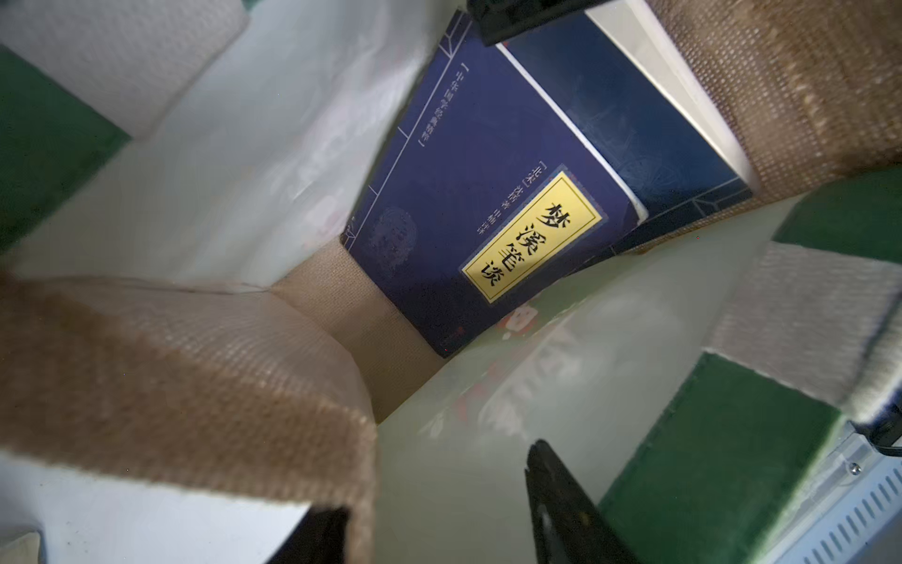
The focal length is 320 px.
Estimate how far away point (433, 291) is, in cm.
23.2
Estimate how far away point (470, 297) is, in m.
0.22
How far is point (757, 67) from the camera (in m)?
0.12
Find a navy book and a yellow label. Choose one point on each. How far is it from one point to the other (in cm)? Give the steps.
Navy book: pixel (543, 163), depth ≈ 16.3 cm
Yellow label: pixel (559, 216), depth ≈ 17.0 cm
Gap in the image plane ≈ 2.7 cm
Depth gap = 17.0 - 16.3 = 0.7 cm
Total distance = sqrt(gap in the image plane^2 + depth gap^2) = sqrt(2.7^2 + 0.7^2) = 2.8 cm
